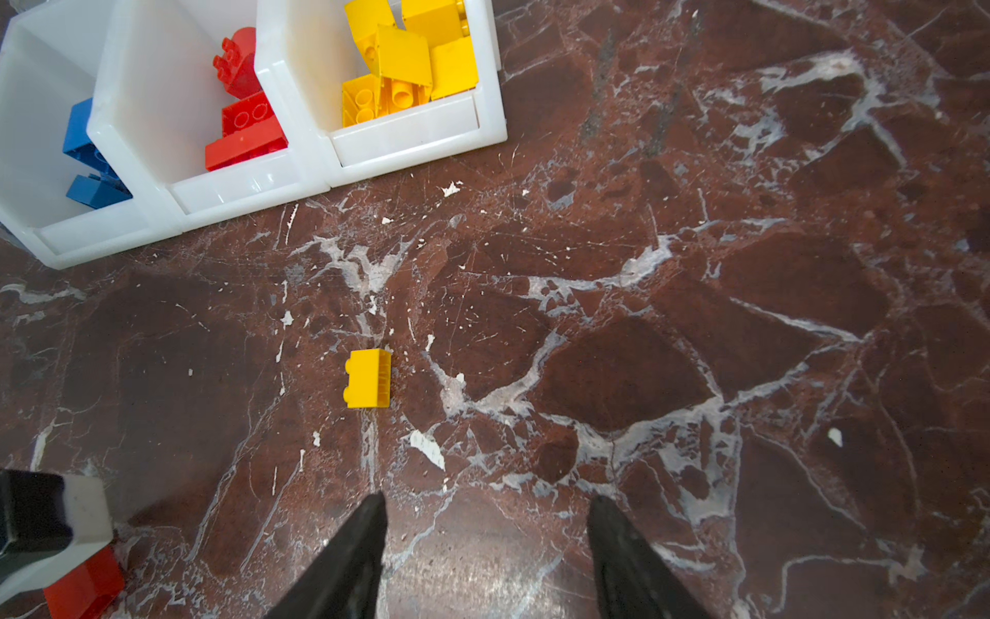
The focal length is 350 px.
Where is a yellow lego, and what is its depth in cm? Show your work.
Position in the image: (369, 364)
Endpoints: (349, 378), (389, 379)
Span in the image = √((389 - 349)² + (379 - 378)²) = 40 px
True span ≈ 2.3 cm
Distance = focal length · true span / span in the image = 350 · 2.3 / 40 = 20.1 cm
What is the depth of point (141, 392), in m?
0.259
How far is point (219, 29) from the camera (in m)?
0.292
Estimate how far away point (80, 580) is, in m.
0.211
